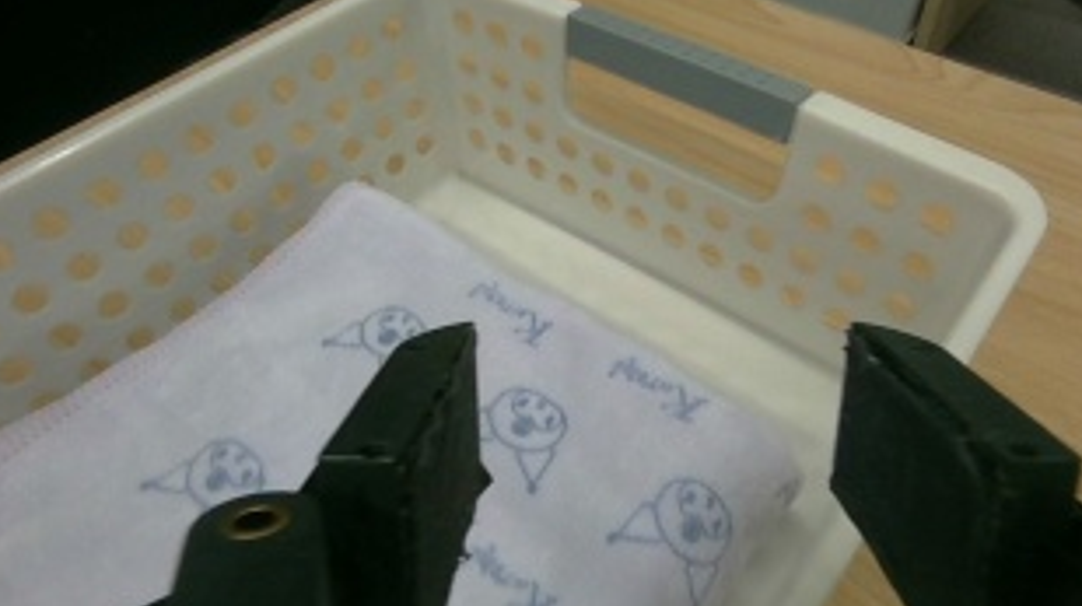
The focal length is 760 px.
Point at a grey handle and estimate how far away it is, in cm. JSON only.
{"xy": [663, 61], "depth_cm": 21.4}
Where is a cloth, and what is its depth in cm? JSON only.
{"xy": [19, 548], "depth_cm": 18.2}
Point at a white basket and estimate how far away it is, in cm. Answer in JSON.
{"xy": [400, 92], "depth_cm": 26.9}
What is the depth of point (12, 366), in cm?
20.5
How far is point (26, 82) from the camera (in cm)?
80.4
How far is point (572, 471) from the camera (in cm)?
18.5
